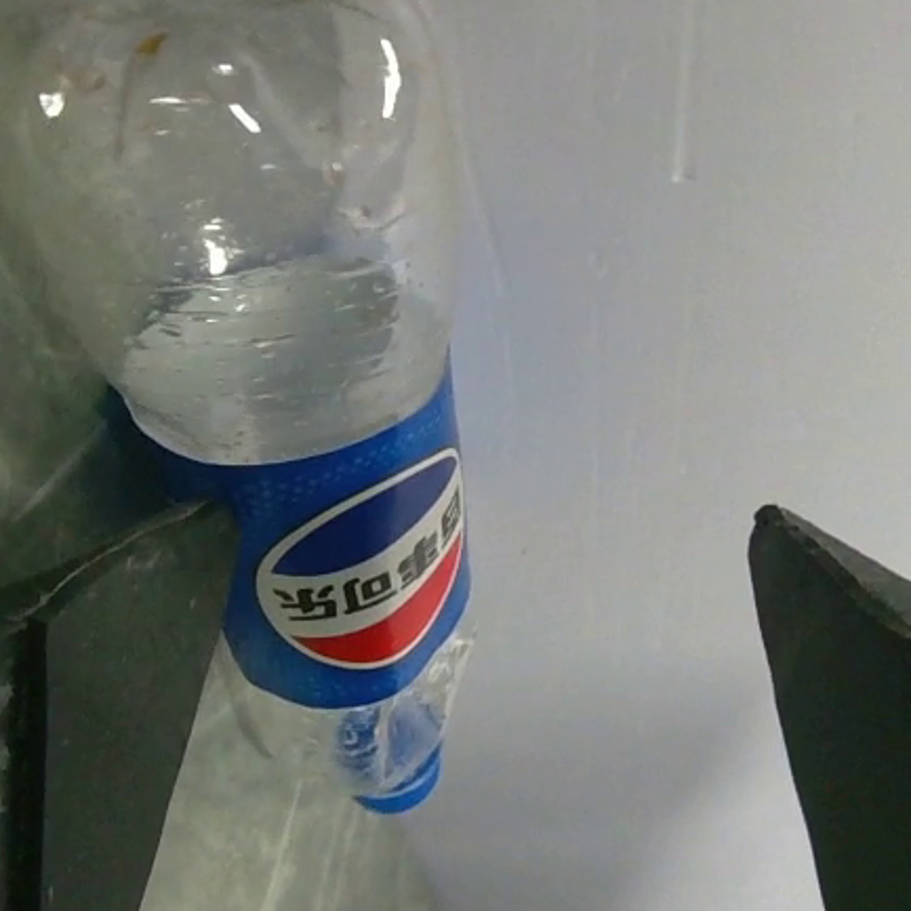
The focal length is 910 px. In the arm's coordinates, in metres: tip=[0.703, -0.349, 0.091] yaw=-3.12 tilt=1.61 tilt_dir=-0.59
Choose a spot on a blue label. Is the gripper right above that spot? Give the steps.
Blue label: pixel (352, 583)
Where the gripper would land: (296, 525)
Error right in the image ≈ 0.011 m
Error up in the image ≈ 0.018 m (measured in the arm's xy plane; from this camera angle, the point appears below the landing spot)
Image right, in the arm's axes = (cos(yaw), sin(yaw)) = (cos(-3.12), sin(-3.12)) = (-1.000, -0.022)
Image up, in the arm's axes = (-sin(yaw), cos(yaw)) = (0.022, -1.000)
Move = error right * image right + error up * image up = 0.011 * (-1.000, -0.022) + 0.018 * (0.022, -1.000) = (-0.011, -0.018) m
Target = tip + move = (0.703, -0.349) + (-0.011, -0.018) = (0.692, -0.367) m
Distance to move = sqrt((-0.011)^2 + (-0.018)^2) = 0.021 m
Lined up (within 0.02 m)? 0.021 >= 0.02, so no
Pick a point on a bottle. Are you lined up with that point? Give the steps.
Bottle: pixel (221, 173)
Where the gripper would land: (296, 525)
Error right in the image ≈ -0.050 m
Error up in the image ≈ -0.031 m (measured in the arm's xy plane; from this camera angle, the point appears above the landing spot)
Image right, in the arm's axes = (cos(yaw), sin(yaw)) = (cos(-3.12), sin(-3.12)) = (-1.000, -0.022)
Image up, in the arm's axes = (-sin(yaw), cos(yaw)) = (0.022, -1.000)
Move = error right * image right + error up * image up = -0.050 * (-1.000, -0.022) + (-0.031) * (0.022, -1.000) = (0.049, 0.032) m
Target = tip + move = (0.703, -0.349) + (0.049, 0.032) = (0.752, -0.317) m
Distance to move = sqrt(0.049^2 + 0.032^2) = 0.059 m
Lined up (within 0.02 m)? 0.059 >= 0.02, so no
